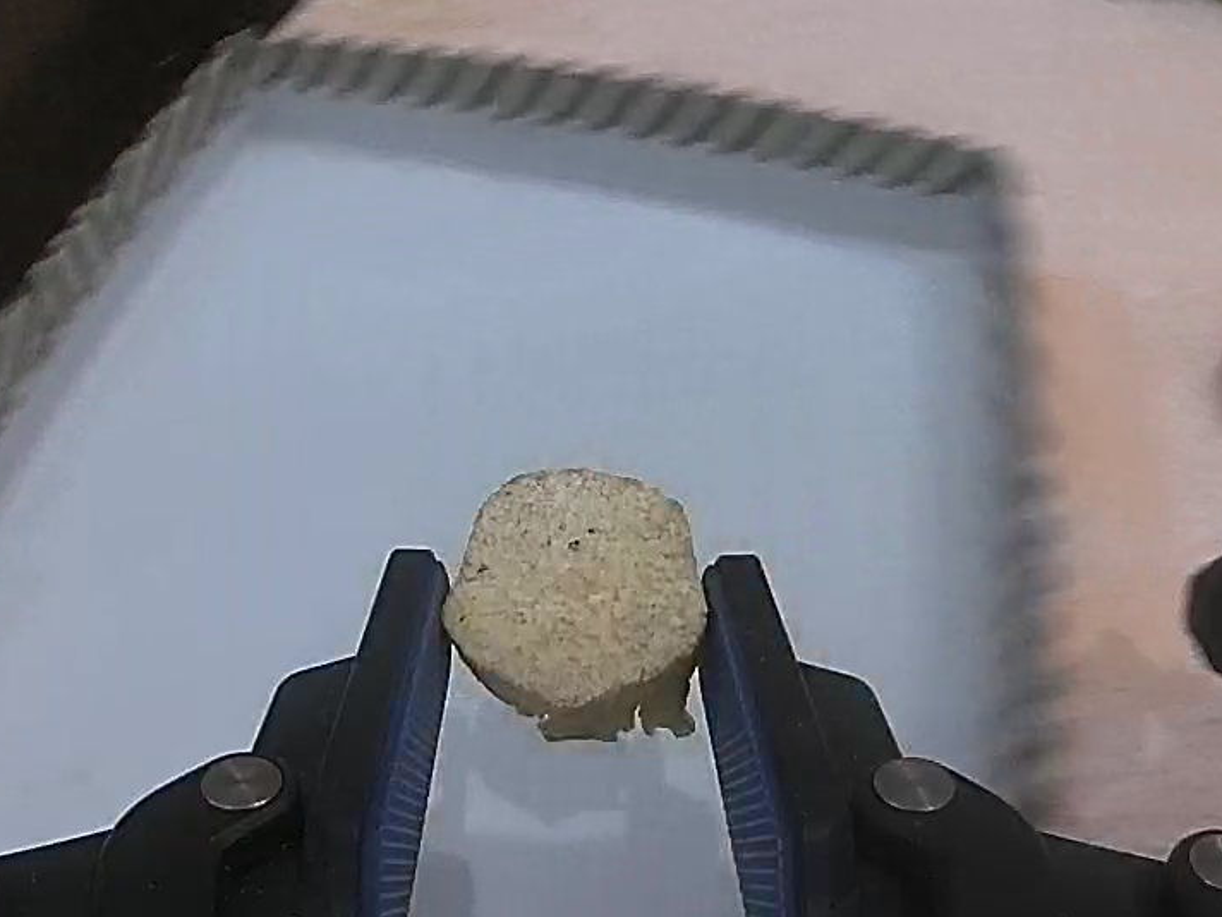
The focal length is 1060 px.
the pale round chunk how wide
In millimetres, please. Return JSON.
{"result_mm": 28}
